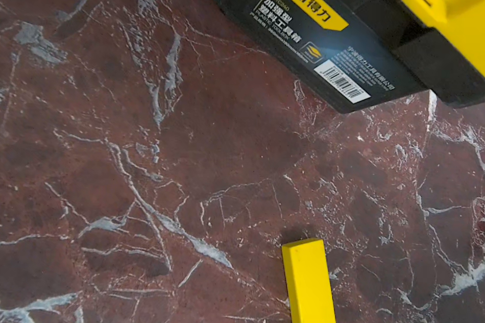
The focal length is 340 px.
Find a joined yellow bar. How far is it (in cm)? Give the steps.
Position in the image: (304, 254)
Edge pixels: (292, 315), (333, 309)
Size in pixels = sqrt((333 - 292)^2 + (315 - 309)^2) = 41 px
Actual size ≈ 3.2 cm
Distance from the camera = focal length * actual size / size in pixels = 340 * 3.2 / 41 = 26.5 cm
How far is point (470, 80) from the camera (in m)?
0.177
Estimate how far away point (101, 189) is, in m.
0.219
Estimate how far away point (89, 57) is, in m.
0.227
